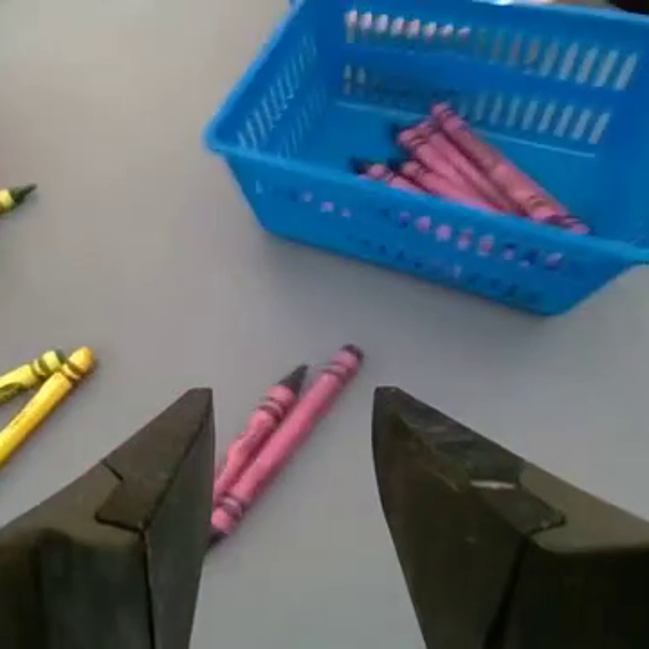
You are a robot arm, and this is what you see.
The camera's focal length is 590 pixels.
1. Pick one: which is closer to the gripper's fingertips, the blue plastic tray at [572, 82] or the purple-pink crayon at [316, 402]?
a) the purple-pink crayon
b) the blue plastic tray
a) the purple-pink crayon
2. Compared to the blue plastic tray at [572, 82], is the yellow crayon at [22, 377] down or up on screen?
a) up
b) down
b) down
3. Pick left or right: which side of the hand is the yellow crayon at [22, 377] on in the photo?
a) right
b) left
b) left
